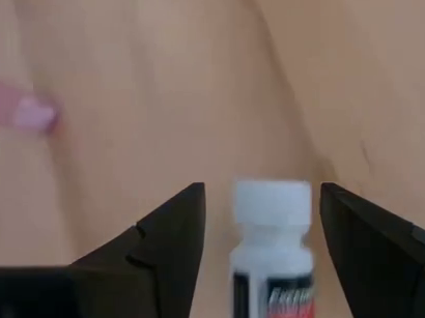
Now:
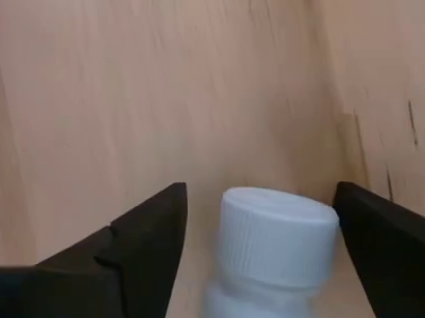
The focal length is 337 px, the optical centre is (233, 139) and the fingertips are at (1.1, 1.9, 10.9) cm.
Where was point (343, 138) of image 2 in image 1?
[322, 174]
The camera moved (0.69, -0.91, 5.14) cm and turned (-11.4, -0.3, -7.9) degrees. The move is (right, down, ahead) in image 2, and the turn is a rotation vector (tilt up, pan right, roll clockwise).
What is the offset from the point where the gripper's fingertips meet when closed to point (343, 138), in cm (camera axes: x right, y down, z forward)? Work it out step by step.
Match in image 1: (322, 174)
Lens distortion: small
With the camera's turn undone = (322, 174) rotated by (11.4, 0.3, 7.9) degrees = (322, 119)
Parallax in x = 322 - 343 = -21 px
Pixels from centre = 322 - 233 = 89 px
Depth = (focal length × move right - pixels from centre × move ahead) / parallax = (337 × 0.69 - 89 × 5.14) / (-21) = (232.53 - 457.46) / (-21) = -224.93 / (-21) = 10.7 cm
Right of the camera = (x - centre x) × depth / focal length = (343 - 233) × 10.7 / 337 = 3.5 cm
Down from the camera = (y - centre y) × depth / focal length = (138 - 139) × 10.7 / 337 = 0.0 cm
Offset = (right, down, depth) - fingertips = (3.5, 0.0, 10.7) - (1.1, 1.9, 10.9) = (2.4, -1.9, -0.2) cm
Is that point where the fingertips would close? no
